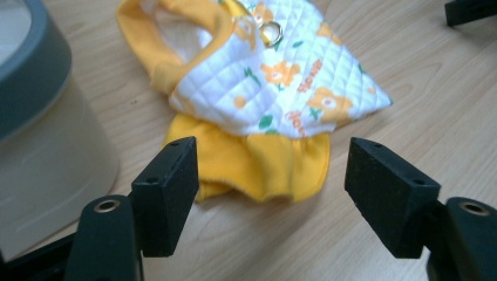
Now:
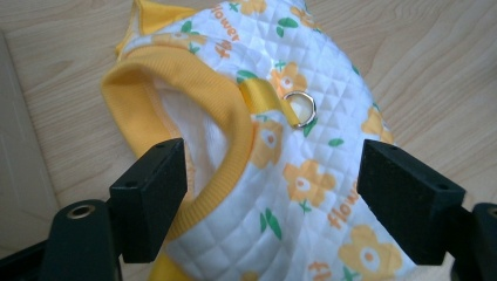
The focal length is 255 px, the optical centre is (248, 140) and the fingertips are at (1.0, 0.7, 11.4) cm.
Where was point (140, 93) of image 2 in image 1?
[145, 27]
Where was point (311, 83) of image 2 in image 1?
[276, 14]
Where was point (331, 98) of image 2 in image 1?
[292, 21]
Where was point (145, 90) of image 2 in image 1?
[150, 27]
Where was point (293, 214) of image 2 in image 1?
[270, 88]
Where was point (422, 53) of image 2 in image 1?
[366, 2]
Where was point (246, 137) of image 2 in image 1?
[228, 28]
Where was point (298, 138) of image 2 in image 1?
[270, 52]
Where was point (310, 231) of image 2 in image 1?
[285, 99]
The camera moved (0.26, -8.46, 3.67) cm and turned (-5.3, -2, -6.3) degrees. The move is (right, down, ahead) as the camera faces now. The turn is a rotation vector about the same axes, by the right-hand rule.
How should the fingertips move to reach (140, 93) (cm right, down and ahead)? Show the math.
Match in image 1: (145, 27)
Lens distortion: small
Corrected for the turn = (145, 27) rotated by (5.3, 2, 6.3) degrees = (165, -12)
Parallax in y = -12 - 93 = -105 px
Pixels from centre = -12 - 140 = -152 px
Depth = (focal length × move down - pixels from centre × move ahead) / parallax = (255 × (-8.46) - (-152) × 3.67) / (-105) = (-2157.3 - (-557.84)) / (-105) = -1599.46 / (-105) = 15.2 cm
Right of the camera = (x - centre x) × depth / focal length = (140 - 248) × 15.2 / 255 = -6.4 cm
Down from the camera = (y - centre y) × depth / focal length = (93 - 140) × 15.2 / 255 = -2.8 cm
From the fingertips = (right, down, depth) - fingertips = (-6.4, -2.8, 15.2) - (1.0, 0.7, 11.4) = (-7.4, -3.5, 3.8) cm
Would closing now pinch that exact spot? no
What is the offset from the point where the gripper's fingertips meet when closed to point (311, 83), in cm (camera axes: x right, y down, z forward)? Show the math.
Match in image 1: (276, 14)
Lens distortion: small
Corrected for the turn = (276, 14) rotated by (5.3, 2, 6.3) degrees = (303, -13)
Parallax in y = -13 - 83 = -96 px
Pixels from centre = -13 - 140 = -153 px
Depth = (focal length × move down - pixels from centre × move ahead) / parallax = (255 × (-8.46) - (-153) × 3.67) / (-96) = (-2157.3 - (-561.51)) / (-96) = -1595.79 / (-96) = 16.6 cm
Right of the camera = (x - centre x) × depth / focal length = (311 - 248) × 16.6 / 255 = 4.1 cm
Down from the camera = (y - centre y) × depth / focal length = (83 - 140) × 16.6 / 255 = -3.7 cm
From the fingertips = (right, down, depth) - fingertips = (4.1, -3.7, 16.6) - (1.0, 0.7, 11.4) = (3.1, -4.4, 5.2) cm
Would closing now pinch that exact spot? no
